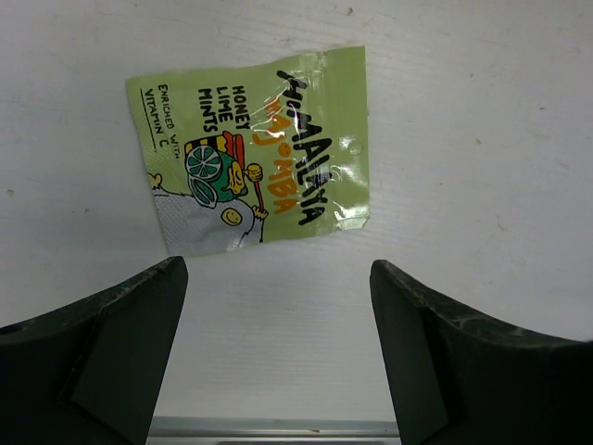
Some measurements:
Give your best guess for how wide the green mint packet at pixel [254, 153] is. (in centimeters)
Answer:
10.8 cm
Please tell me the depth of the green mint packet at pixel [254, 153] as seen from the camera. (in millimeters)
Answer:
170 mm
